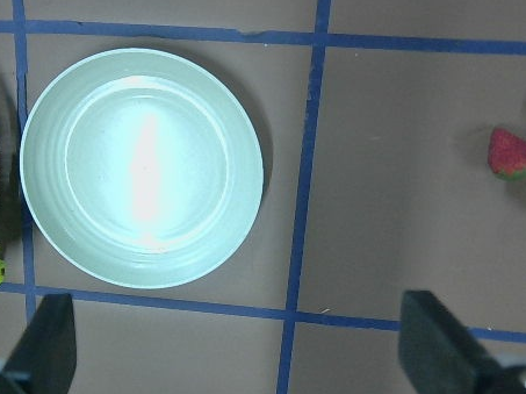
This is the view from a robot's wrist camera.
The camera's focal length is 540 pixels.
If we only count the gripper's forward direction, how far is the strawberry at (511,155) from the fingertips in inches? Number only.

9.6

Does reaching the strawberry at (511,155) mean moving the hand left or right?

right

